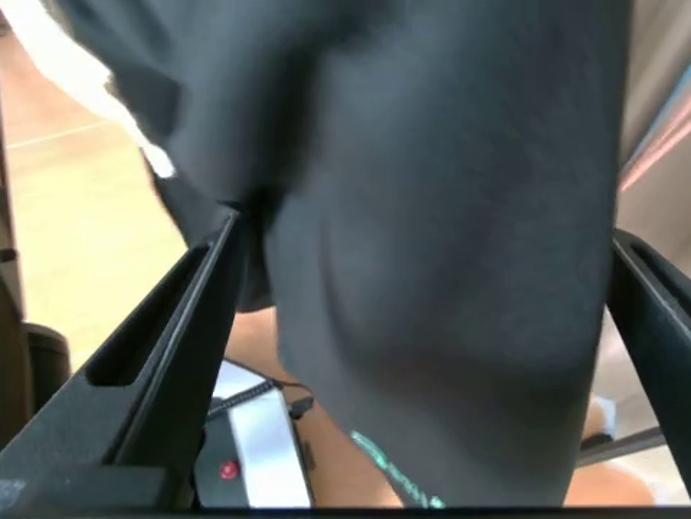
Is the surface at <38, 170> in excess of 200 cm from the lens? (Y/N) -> N
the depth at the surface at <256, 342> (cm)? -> 125.9 cm
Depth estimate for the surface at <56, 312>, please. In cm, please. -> 129.2 cm
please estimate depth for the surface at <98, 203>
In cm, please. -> 146.1 cm
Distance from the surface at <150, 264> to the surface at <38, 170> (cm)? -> 52.7 cm
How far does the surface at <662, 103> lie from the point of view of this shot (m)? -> 0.595 m
